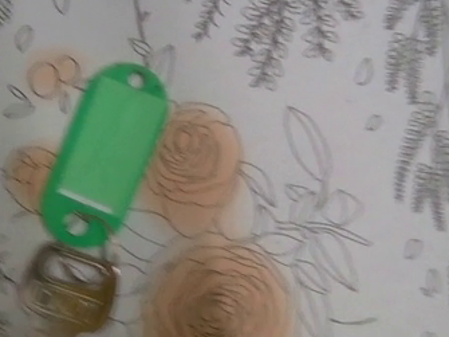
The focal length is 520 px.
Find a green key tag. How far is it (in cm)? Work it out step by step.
Position in the image: (118, 121)
Opposite edges: (66, 244), (142, 67)
Span in the image = √((142 − 66)² + (244 − 67)²) = 193 px
Physical span ≈ 4.9 cm
Distance from the camera = focal length × physical span / span in the image = 520 × 4.9 / 193 = 13.2 cm
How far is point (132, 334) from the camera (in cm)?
13.7
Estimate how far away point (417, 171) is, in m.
0.136
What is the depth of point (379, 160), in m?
0.136
